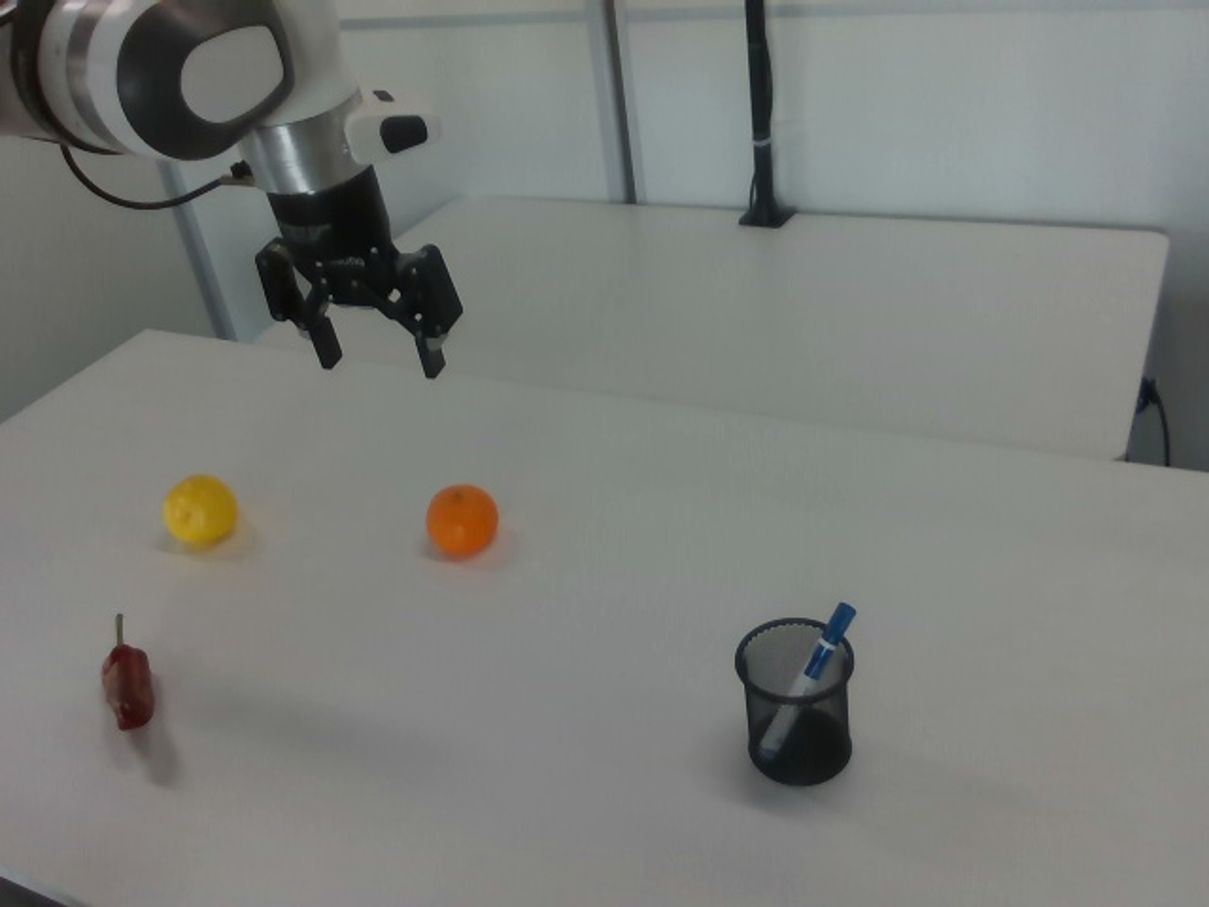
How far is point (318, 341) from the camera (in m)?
0.88
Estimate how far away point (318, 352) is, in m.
0.89
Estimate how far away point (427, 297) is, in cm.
81.3
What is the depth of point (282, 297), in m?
0.86
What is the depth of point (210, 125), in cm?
64.8
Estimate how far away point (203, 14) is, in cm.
63.4
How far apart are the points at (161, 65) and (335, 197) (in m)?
0.16
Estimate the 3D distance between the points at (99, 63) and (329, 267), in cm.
23.1
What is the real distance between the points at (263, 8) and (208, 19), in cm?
4.1
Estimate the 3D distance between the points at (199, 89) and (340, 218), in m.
0.15
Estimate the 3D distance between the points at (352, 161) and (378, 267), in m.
0.08
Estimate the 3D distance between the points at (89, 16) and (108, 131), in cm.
6.1
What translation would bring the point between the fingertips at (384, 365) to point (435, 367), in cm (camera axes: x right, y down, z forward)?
4.4, 0.4, -2.8
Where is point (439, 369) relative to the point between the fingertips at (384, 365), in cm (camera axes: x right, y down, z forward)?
4.7, 0.5, -2.8
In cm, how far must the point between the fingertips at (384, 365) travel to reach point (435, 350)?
6.1
